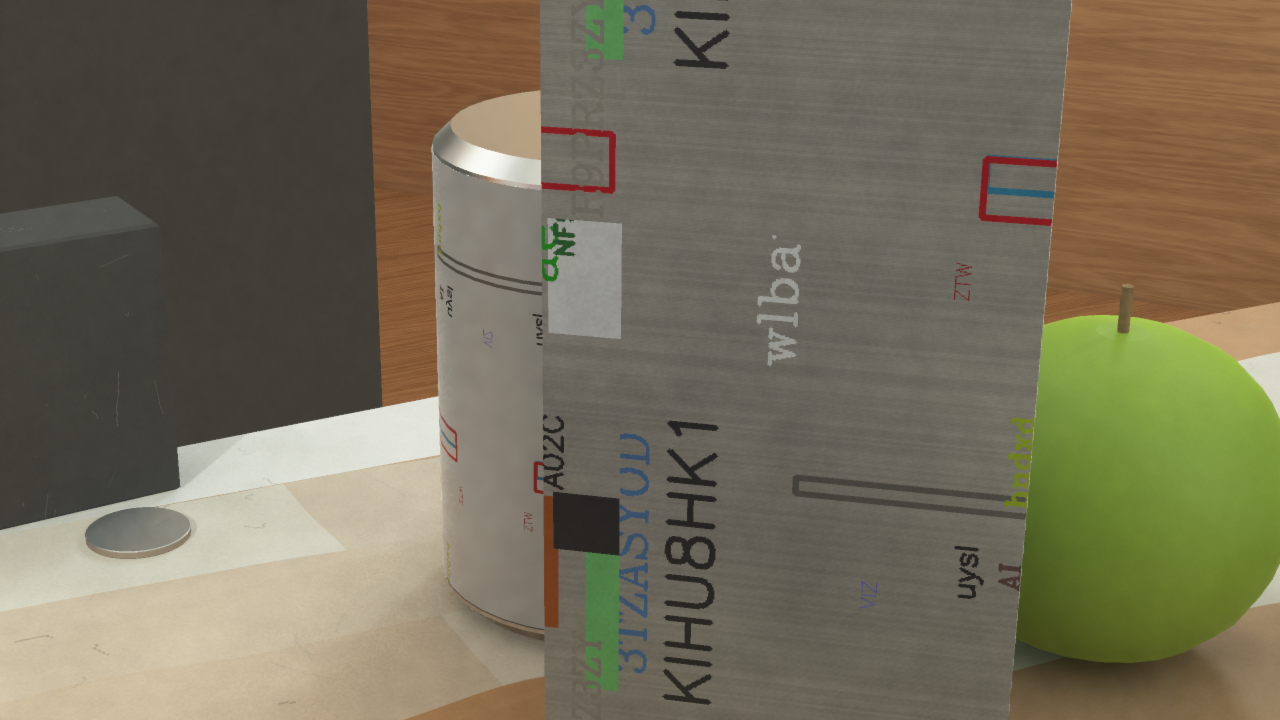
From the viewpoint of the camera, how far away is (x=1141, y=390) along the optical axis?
0.41 m

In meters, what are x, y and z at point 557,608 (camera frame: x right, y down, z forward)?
(-0.016, 0.048, 0.384)

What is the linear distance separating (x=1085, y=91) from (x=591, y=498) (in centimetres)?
272.9

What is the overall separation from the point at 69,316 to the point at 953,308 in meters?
0.24

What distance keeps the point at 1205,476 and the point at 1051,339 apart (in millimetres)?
45

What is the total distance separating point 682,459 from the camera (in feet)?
1.21

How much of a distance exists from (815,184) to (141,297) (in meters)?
0.22

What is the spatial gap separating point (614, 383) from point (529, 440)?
0.06 m

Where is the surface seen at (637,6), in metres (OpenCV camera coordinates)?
(0.000, -0.060, 0.339)

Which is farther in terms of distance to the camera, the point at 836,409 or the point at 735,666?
the point at 735,666

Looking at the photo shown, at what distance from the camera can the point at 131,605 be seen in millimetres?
459

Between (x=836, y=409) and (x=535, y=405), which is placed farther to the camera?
(x=535, y=405)

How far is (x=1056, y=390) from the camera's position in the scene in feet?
1.35

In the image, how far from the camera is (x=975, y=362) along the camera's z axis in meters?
0.35

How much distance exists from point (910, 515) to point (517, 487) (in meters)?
0.10

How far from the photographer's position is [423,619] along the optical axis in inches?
17.87

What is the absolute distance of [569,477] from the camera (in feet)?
1.23

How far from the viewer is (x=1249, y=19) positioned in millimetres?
2852

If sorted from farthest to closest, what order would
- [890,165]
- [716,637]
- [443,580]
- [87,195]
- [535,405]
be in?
[87,195] > [443,580] > [535,405] > [716,637] > [890,165]

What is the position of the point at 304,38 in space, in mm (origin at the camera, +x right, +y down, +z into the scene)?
(-145, -139, 868)

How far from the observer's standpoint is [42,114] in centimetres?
82.2

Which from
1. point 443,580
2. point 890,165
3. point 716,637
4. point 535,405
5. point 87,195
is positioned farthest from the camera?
point 87,195

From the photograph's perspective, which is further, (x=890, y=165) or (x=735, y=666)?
(x=735, y=666)
